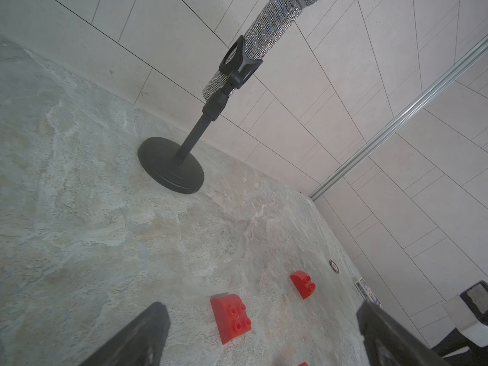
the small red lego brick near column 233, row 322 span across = 3.3 centimeters
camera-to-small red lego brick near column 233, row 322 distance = 22.1 centimeters
